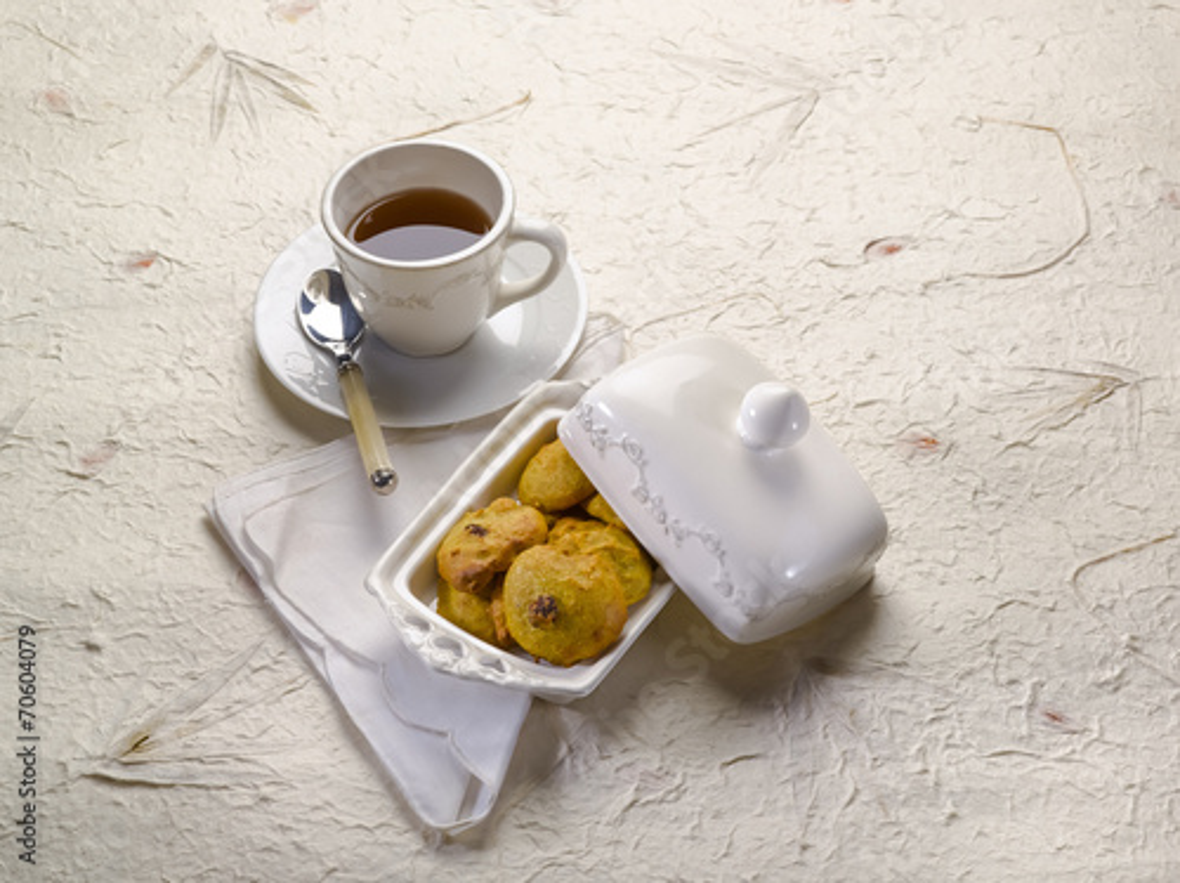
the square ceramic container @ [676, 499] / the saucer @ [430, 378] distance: 6.1 in
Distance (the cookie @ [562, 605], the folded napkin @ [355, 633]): 4.2 in
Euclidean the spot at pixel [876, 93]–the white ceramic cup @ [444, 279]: 12.4 in
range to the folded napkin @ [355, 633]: 31.8 in
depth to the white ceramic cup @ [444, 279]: 32.4 in
